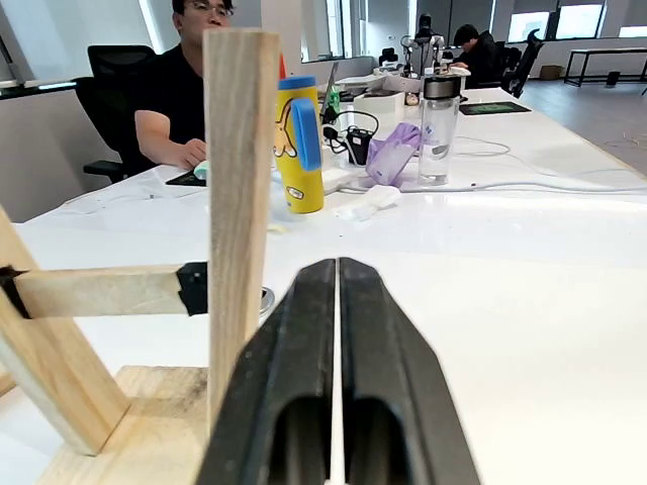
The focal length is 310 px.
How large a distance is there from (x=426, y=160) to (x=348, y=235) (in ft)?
0.811

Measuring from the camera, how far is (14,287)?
15.6 cm

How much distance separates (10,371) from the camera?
0.165m

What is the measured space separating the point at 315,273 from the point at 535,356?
0.829 ft

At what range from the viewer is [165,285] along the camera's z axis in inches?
5.89

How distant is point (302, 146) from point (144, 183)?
0.512 metres

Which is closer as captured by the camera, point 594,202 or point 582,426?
point 582,426

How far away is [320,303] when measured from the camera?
72 millimetres

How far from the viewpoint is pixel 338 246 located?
435 millimetres

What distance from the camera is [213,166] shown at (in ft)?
0.363

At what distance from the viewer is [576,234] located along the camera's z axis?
403 millimetres

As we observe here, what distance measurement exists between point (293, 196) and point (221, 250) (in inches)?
16.49

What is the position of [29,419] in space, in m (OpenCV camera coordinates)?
(-0.237, 0.129, 0.239)

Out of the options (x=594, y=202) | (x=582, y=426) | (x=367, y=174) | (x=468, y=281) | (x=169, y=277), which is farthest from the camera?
(x=367, y=174)

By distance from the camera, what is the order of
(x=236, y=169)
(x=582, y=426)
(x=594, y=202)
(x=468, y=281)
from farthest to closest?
(x=594, y=202)
(x=468, y=281)
(x=582, y=426)
(x=236, y=169)

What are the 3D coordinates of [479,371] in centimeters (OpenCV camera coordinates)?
(12.1, 9.1, 24.5)

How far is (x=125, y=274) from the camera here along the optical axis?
0.488 ft

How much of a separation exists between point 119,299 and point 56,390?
7.8 centimetres

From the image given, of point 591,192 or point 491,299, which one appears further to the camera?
point 591,192

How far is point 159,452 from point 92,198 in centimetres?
69.7

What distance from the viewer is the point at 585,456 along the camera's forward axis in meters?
0.187

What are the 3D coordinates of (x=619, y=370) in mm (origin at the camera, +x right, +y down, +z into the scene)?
(224, 87, 234)
